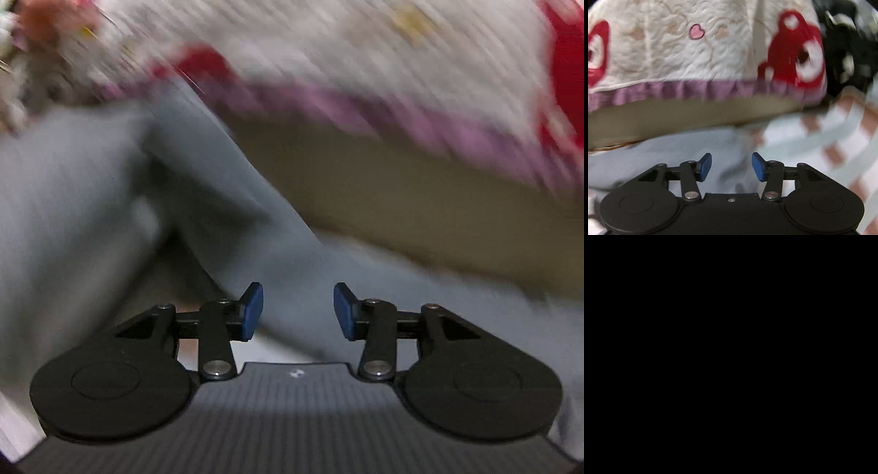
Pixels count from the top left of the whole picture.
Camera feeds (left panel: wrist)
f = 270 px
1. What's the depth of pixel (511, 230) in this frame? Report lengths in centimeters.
33.0
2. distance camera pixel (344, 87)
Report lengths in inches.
12.4
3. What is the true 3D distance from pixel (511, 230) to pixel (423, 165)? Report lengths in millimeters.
194
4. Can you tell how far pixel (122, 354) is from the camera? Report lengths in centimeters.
5.8
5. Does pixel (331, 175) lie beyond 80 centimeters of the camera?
nope
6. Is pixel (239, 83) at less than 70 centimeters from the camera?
yep
